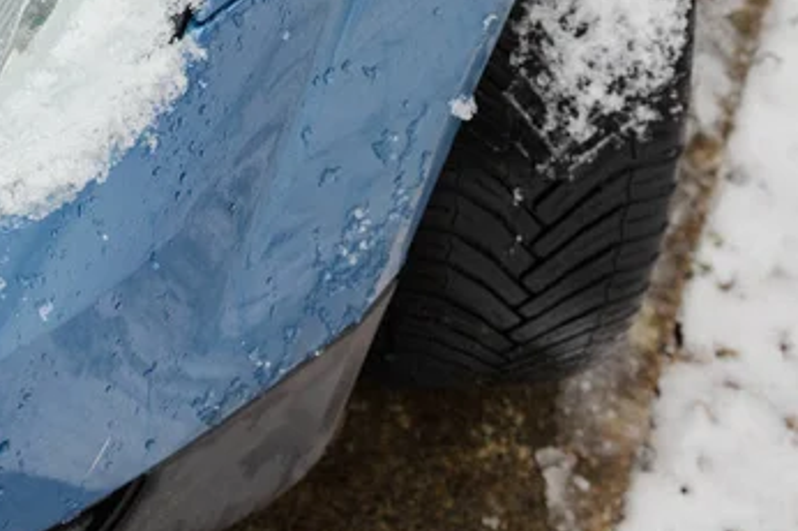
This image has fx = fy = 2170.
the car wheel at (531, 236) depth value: 1396 millimeters
